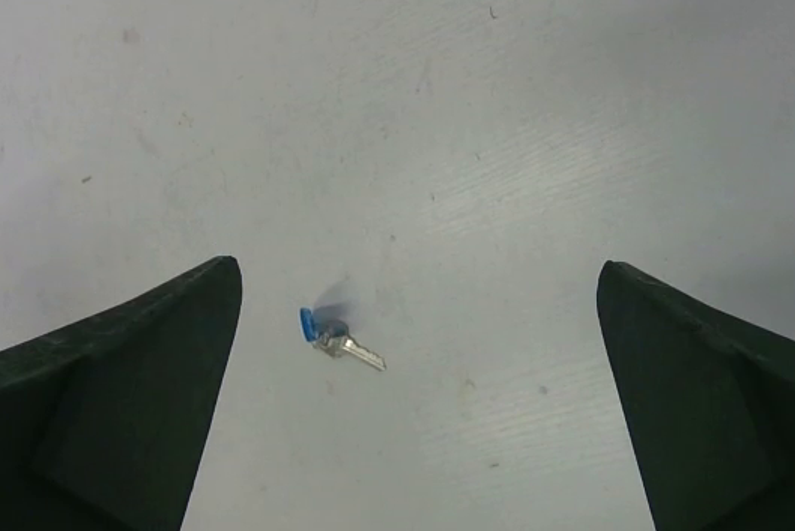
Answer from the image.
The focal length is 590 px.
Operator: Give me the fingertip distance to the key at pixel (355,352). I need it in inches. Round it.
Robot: 10
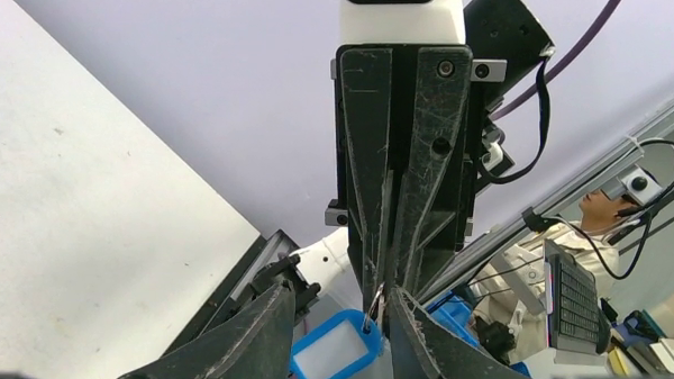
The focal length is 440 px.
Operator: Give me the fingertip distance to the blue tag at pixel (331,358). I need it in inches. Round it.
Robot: 1
